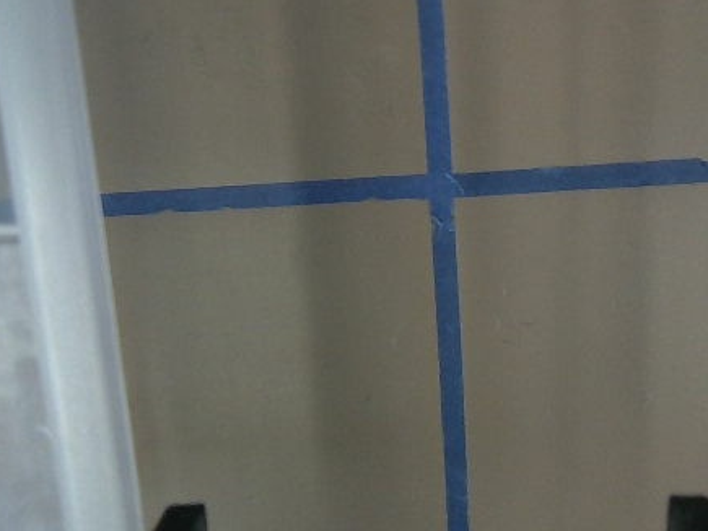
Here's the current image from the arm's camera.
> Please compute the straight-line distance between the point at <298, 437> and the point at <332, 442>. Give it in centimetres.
1.5 centimeters
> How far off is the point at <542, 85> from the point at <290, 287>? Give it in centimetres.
13.2 centimeters
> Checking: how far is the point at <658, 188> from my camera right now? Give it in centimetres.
29.8 centimeters
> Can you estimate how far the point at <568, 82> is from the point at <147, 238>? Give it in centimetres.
18.5 centimeters
